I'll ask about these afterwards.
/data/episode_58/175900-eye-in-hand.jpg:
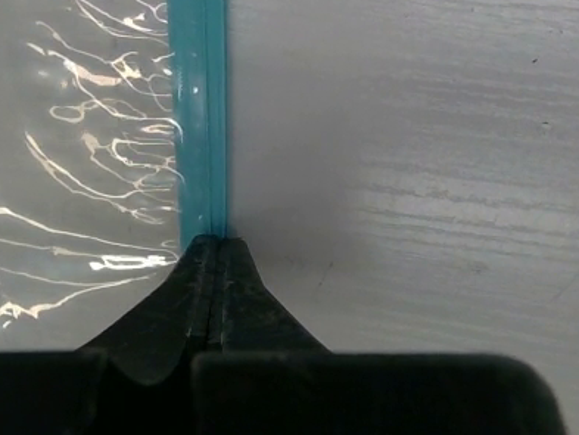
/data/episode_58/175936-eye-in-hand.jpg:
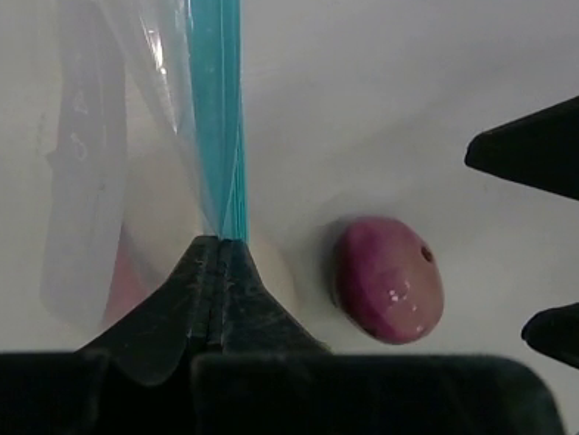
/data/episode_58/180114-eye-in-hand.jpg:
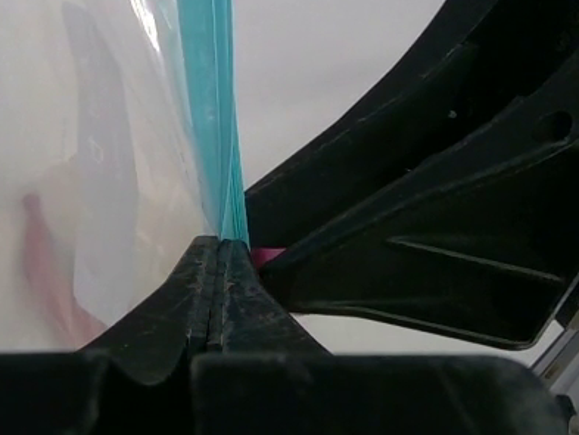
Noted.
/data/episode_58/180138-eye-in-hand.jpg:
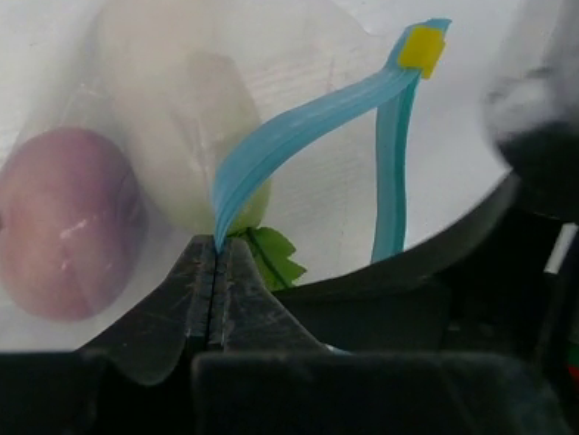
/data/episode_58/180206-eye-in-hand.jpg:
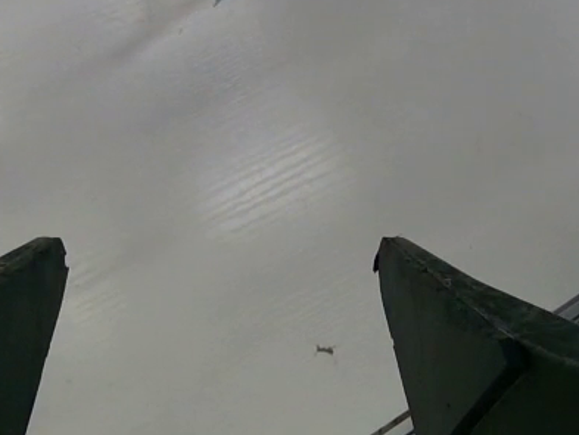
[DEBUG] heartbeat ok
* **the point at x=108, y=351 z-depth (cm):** 28.8
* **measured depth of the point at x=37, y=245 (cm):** 13.2
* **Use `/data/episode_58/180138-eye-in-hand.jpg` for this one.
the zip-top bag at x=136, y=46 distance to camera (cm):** 26.7
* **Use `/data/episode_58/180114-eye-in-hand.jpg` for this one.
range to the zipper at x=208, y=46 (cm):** 13.2
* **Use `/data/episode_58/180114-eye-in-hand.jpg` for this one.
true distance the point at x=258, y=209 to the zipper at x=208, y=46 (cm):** 4.7
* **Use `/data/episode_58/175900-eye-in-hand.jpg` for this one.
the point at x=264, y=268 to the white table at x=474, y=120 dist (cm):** 6.3
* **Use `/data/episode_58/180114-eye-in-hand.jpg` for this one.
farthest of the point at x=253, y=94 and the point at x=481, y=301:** point at x=253, y=94
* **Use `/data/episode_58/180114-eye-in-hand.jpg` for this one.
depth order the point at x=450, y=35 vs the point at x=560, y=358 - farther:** point at x=560, y=358
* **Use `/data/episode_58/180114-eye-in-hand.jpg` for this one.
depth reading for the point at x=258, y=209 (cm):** 15.9
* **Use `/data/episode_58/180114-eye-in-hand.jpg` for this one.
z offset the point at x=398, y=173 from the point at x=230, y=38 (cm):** 3.3
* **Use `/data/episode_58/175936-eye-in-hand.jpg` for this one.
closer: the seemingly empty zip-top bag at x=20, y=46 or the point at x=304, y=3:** seemingly empty zip-top bag at x=20, y=46
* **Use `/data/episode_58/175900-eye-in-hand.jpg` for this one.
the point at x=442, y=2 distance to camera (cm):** 12.3
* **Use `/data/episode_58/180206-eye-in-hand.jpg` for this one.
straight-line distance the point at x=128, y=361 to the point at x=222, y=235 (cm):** 8.0
